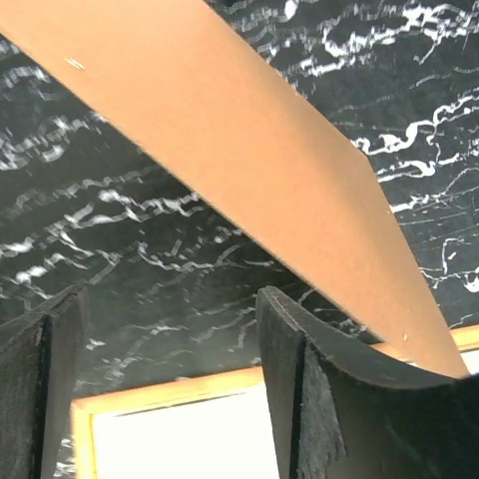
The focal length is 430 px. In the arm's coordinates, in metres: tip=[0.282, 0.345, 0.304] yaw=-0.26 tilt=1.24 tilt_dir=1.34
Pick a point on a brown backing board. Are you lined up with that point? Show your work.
Brown backing board: at (149, 57)
Spot straight below the gripper: (198, 369)
Error right in the image ~ -0.010 m
Error up in the image ~ 0.105 m
Image right, in the arm's axes = (cos(yaw), sin(yaw)) = (cos(-0.26), sin(-0.26)) = (0.966, -0.257)
Image up, in the arm's axes = (-sin(yaw), cos(yaw)) = (0.257, 0.966)
Move = error right * image right + error up * image up = -0.010 * (0.966, -0.257) + 0.105 * (0.257, 0.966) = (0.017, 0.104) m
Target = tip + move = (0.282, 0.345) + (0.017, 0.104) = (0.299, 0.449) m
Length of the move = sqrt(0.017**2 + 0.104**2) = 0.105 m
Lined up (within 0.02 m)? 0.105 >= 0.02, so no
